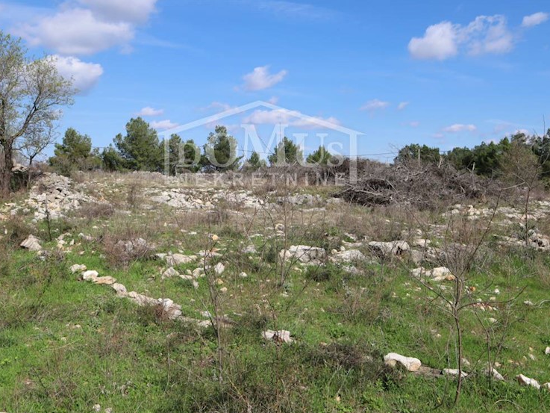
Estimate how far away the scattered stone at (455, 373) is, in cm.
439.8
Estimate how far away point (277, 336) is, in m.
5.064
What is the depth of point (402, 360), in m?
4.637
